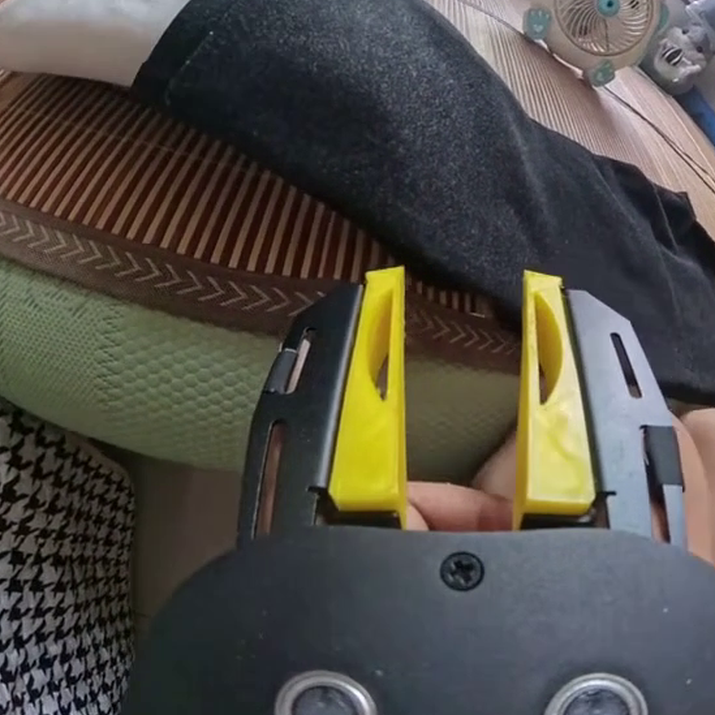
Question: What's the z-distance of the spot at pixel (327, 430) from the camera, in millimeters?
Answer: Approx. 81 millimeters

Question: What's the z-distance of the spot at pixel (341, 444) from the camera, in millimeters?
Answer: Approx. 79 millimeters

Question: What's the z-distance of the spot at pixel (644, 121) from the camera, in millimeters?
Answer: Approx. 624 millimeters

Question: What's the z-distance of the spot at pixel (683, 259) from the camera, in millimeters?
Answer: Approx. 394 millimeters

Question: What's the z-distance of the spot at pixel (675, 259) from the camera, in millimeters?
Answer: Approx. 383 millimeters

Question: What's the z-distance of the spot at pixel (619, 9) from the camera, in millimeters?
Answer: Approx. 409 millimeters

